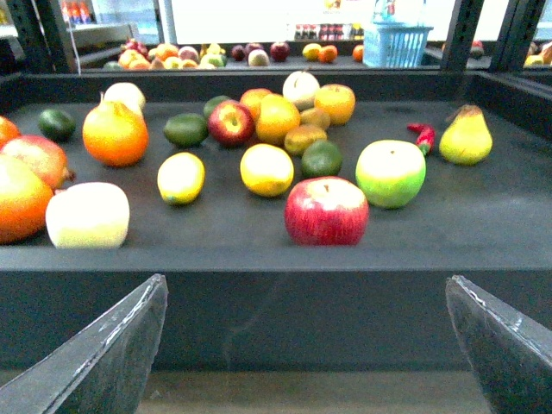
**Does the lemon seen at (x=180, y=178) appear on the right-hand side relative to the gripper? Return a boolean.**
false

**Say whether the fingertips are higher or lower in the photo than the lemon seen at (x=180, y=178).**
lower

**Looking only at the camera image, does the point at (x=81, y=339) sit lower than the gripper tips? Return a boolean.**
true

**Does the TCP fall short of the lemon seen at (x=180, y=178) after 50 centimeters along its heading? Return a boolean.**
false

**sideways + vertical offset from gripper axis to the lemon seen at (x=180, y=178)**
13.1 centimeters to the left, 11.4 centimeters down

